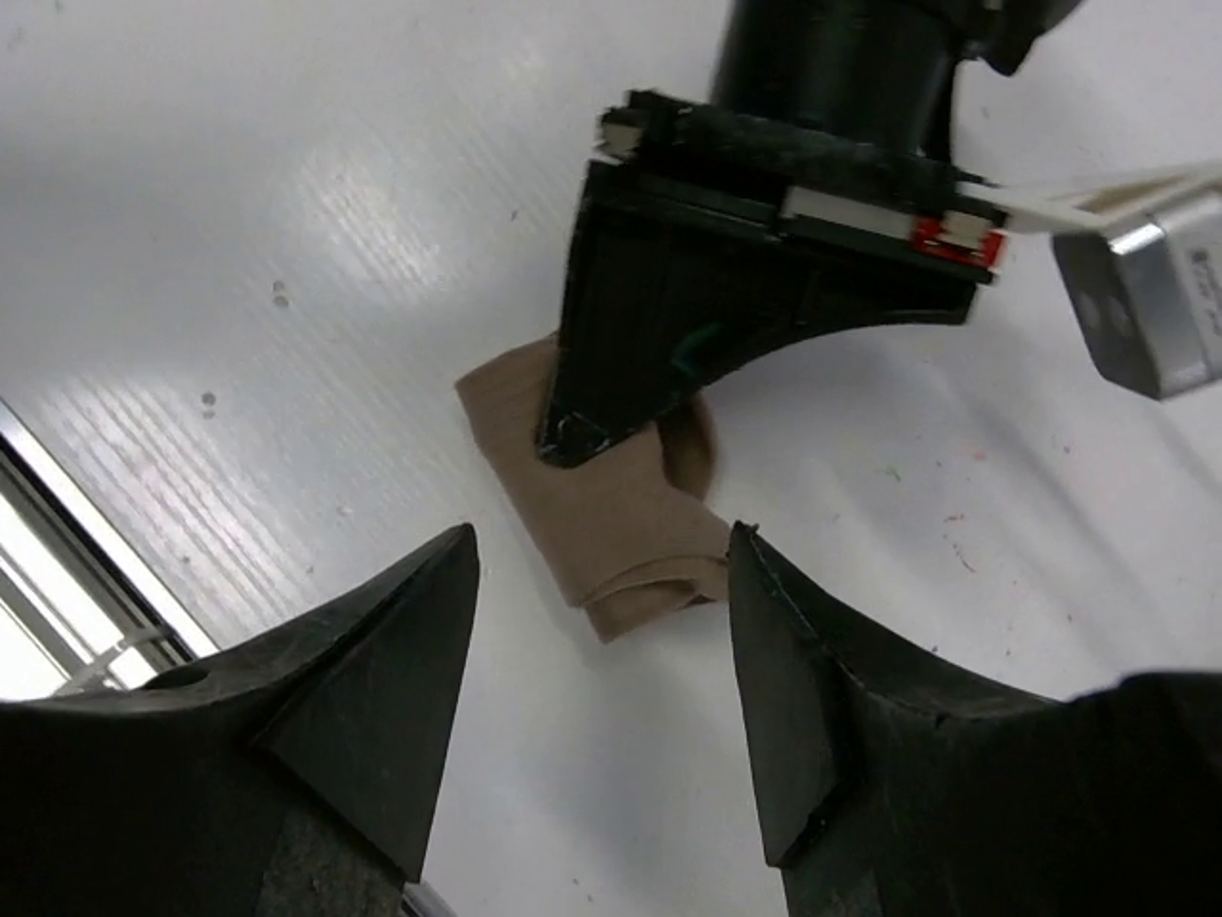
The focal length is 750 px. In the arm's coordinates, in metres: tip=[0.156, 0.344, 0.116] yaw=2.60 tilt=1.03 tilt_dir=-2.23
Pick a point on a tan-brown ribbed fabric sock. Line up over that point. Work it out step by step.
Tan-brown ribbed fabric sock: pixel (625, 533)
Going straight down, the gripper lands at: (563, 553)
Error right in the image: about 0.017 m
Error up in the image: about 0.006 m
Image right, in the arm's axes = (cos(yaw), sin(yaw)) = (cos(2.60), sin(2.60)) = (-0.857, 0.516)
Image up, in the arm's axes = (-sin(yaw), cos(yaw)) = (-0.516, -0.857)
Move = error right * image right + error up * image up = 0.017 * (-0.857, 0.516) + 0.006 * (-0.516, -0.857) = (-0.018, 0.004) m
New position = tip + move = (0.156, 0.344) + (-0.018, 0.004) = (0.138, 0.348) m
Length of the move = sqrt((-0.018)^2 + 0.004^2) = 0.018 m
Lined up before moving (within 0.02 m)? 0.018 < 0.02, so yes
